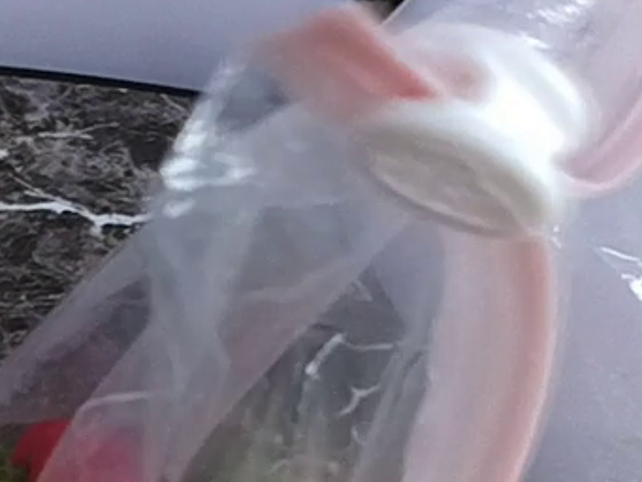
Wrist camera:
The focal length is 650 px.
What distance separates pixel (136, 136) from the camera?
approx. 501 millimeters
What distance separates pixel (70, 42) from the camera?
approx. 497 millimeters
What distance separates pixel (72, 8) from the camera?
approx. 467 millimeters
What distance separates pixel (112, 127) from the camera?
approx. 486 millimeters
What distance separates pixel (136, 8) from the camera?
approx. 510 millimeters
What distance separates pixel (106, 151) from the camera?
approx. 463 millimeters
